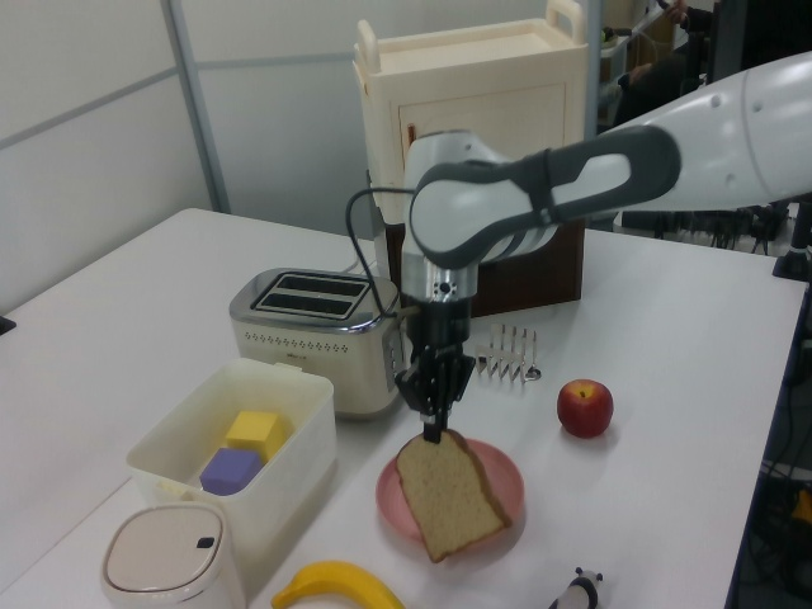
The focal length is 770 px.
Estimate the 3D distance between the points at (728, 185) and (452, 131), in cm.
30.5
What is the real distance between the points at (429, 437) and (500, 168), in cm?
36.2
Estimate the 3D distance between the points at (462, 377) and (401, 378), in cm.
10.1
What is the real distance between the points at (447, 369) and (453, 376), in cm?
1.1
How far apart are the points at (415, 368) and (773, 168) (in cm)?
42.5
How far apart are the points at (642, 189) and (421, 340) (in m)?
0.327
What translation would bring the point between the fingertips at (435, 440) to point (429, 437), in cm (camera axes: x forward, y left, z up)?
-1.7, 0.8, 0.7
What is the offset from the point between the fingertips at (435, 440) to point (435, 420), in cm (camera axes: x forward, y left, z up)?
-1.8, 0.1, 2.7
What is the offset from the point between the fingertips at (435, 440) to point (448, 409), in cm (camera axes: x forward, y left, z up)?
-1.0, -1.5, 3.9
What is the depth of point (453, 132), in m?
0.820
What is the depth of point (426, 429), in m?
0.913
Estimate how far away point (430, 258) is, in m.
0.750
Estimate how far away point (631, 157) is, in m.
0.624
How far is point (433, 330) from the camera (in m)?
0.862
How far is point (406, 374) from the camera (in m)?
0.868
